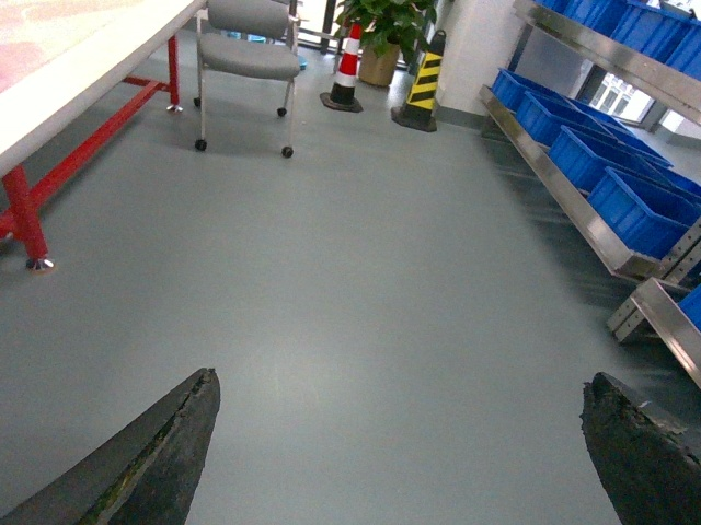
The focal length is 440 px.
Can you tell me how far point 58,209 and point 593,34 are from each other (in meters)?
2.42

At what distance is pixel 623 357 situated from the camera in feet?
5.81

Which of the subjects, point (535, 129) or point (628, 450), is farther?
point (535, 129)

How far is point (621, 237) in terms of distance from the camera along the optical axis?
1707mm

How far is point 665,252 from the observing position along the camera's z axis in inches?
67.31

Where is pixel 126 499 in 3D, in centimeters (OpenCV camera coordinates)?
(-3.6, 3.6, 6.8)

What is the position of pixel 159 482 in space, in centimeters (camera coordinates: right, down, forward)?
(-3.5, 3.7, 7.7)

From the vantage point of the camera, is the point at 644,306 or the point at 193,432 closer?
the point at 193,432

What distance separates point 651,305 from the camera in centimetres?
150.7

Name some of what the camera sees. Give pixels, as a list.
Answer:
- potted plant [383,26]

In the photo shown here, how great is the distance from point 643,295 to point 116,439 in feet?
5.93

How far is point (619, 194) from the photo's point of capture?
177.6 cm

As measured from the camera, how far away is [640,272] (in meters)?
1.69

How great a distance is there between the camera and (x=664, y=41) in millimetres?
1659

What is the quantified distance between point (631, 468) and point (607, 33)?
2.50 m

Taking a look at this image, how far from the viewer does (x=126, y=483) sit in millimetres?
68

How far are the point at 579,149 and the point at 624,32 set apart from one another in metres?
0.50

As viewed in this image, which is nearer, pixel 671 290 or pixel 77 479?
pixel 77 479
